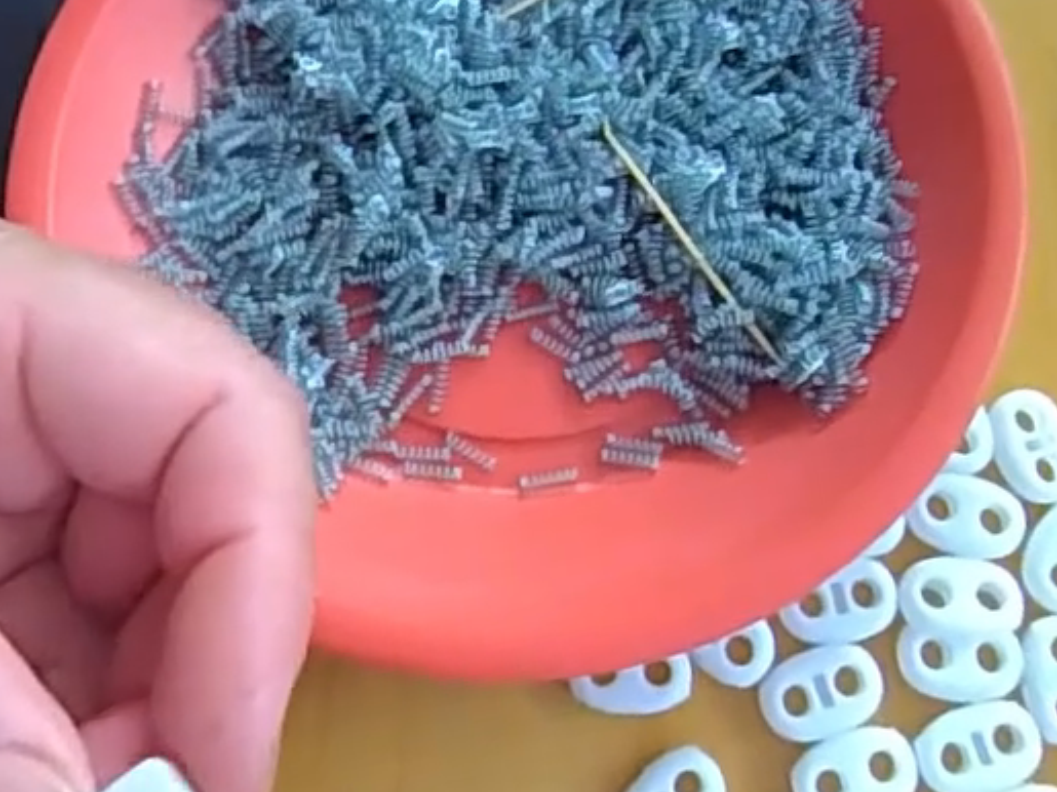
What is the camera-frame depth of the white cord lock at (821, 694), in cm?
21.8
